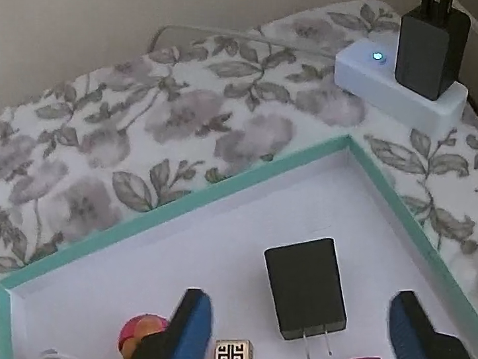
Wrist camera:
Would you say the black charger is wider than 2 centimeters?
Yep.
Does the black charger appear to the left or to the right of the teal-rimmed white tray located at (184, 206) in the frame?
Right.
The black charger is the destination. Which way should the plugged black adapter be pushed: left or right?
Left.
Answer up or down. In the frame, which way is the black charger from the plugged black adapter?
Down.
Vertically in the image, from the black charger to the teal-rimmed white tray located at (184, 206): up or down?
Up.
